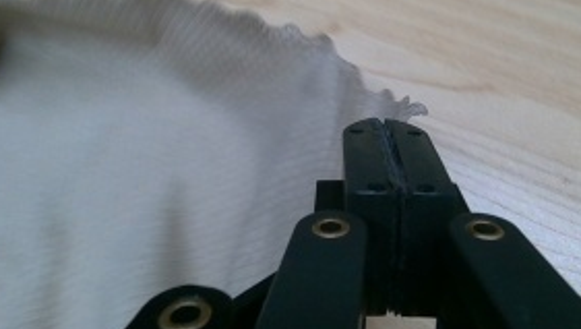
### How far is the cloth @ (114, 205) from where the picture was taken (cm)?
Close to 16.3 cm.

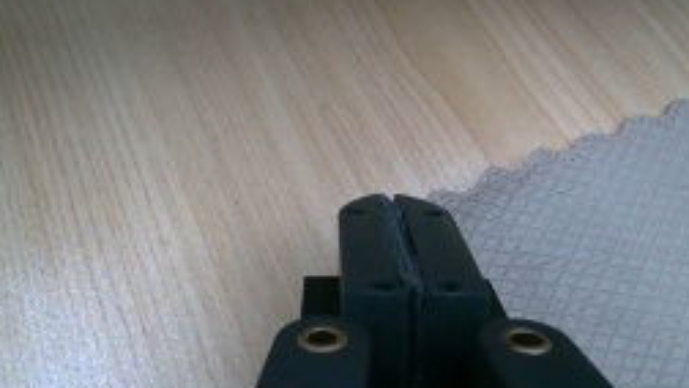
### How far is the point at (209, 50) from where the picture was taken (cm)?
Close to 14.1 cm.

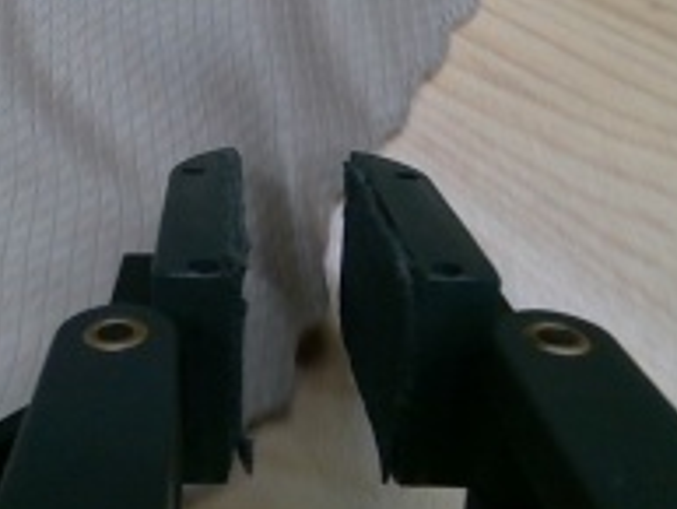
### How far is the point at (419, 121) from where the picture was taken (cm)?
Close to 13.1 cm.

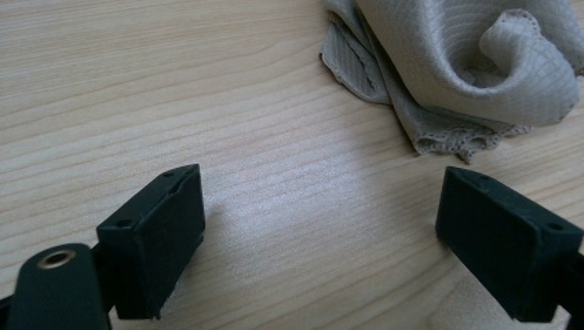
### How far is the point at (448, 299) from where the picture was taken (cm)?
Close to 9.0 cm.

